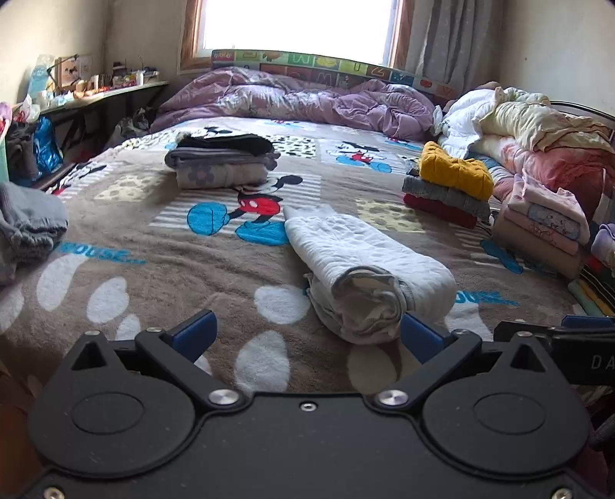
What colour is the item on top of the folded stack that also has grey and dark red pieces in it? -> The item on top of that stack is yellow.
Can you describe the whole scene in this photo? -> A bedroom is seen from behind a black gripper with blue pads, facing a bed covered with a brownish-grey cartoon mouse blanket. Folded clothes and fabrics are set out in stacks on the bed, with rumpled purple bedding at the far end and more bedding piled on the right. A bright window with a grey curtain is at the back, and a cluttered table stands on the left.
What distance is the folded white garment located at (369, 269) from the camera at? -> roughly 1.0 ft
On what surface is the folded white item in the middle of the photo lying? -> A bed with a patterned cover
